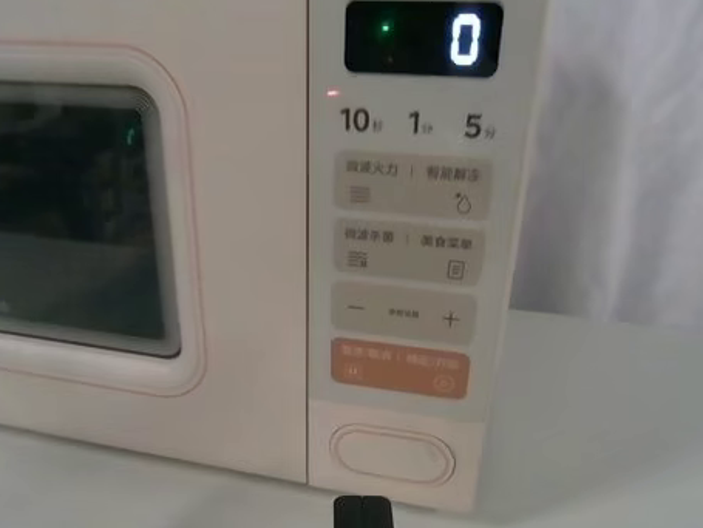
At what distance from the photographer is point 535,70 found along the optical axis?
0.211 meters

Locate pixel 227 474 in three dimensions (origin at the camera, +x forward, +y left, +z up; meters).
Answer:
(0.319, 0.067, -0.114)

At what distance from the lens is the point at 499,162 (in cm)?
22.3

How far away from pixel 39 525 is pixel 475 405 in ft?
0.708

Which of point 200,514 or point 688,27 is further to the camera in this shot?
point 688,27

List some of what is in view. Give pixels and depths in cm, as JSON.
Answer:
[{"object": "orange key", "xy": [400, 369], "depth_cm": 26.2}, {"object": "pill-shaped button", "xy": [394, 454], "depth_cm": 27.9}]

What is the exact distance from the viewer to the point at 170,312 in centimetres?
28.4

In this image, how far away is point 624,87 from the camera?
21.19 inches

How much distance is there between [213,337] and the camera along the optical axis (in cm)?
27.9

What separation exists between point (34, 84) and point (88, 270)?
3.39 inches

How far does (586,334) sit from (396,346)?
288 millimetres

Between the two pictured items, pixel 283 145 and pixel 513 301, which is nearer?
pixel 283 145

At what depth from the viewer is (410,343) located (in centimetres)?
25.6

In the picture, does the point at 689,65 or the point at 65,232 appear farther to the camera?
the point at 689,65

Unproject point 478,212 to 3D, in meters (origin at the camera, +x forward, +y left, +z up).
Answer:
(0.231, -0.047, 0.019)

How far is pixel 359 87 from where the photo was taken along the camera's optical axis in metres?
0.224

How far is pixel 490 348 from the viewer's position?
25.0cm

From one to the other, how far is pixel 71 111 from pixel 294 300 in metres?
0.123
